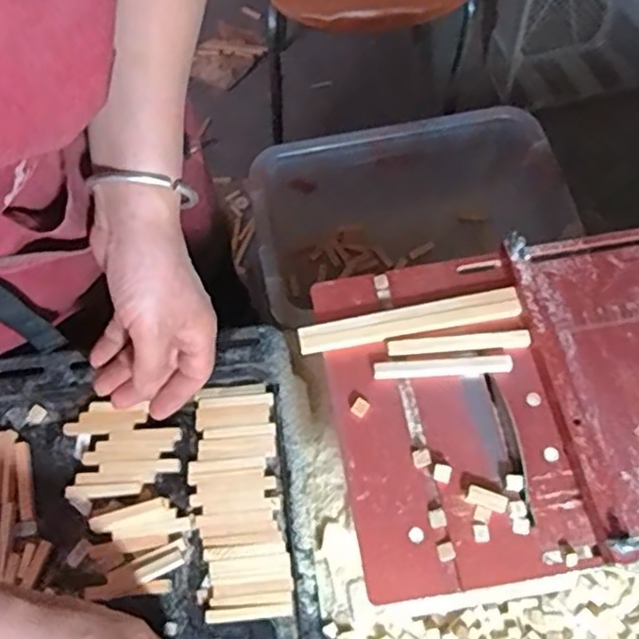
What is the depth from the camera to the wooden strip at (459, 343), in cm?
39.9
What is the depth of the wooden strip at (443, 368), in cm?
39.2
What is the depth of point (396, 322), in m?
0.402
